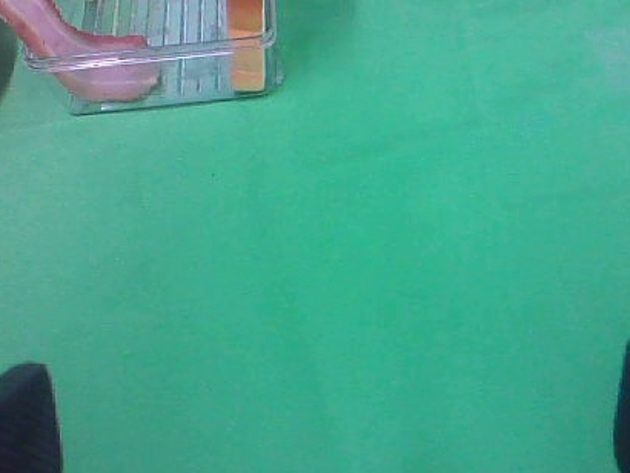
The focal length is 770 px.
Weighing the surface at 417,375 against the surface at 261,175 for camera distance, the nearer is the surface at 417,375.
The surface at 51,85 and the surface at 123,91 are 38mm apart.
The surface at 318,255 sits 372mm from the camera.
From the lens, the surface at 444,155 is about 396mm away.
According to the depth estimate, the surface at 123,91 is 422mm from the camera.
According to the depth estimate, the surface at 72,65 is 394mm from the camera.
